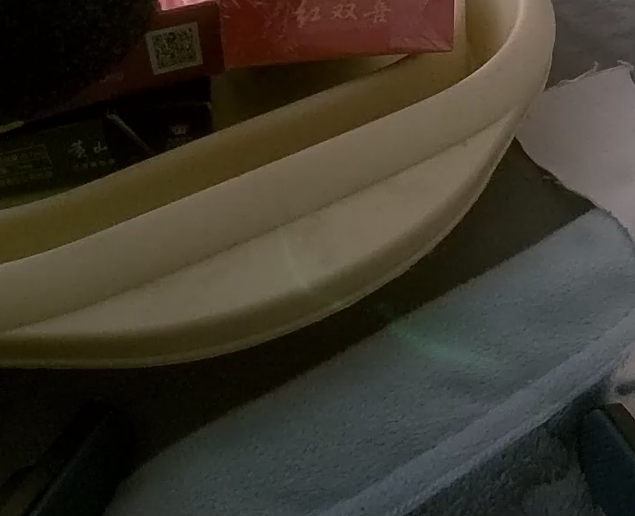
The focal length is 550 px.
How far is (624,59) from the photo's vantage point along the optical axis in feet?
0.715

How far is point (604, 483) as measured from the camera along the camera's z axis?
0.100 metres

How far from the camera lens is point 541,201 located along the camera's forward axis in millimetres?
170

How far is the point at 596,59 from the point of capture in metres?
0.216

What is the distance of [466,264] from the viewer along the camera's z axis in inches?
6.02

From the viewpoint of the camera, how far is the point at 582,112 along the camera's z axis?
192mm

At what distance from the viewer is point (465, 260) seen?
0.503 ft

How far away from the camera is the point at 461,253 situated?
0.155 m

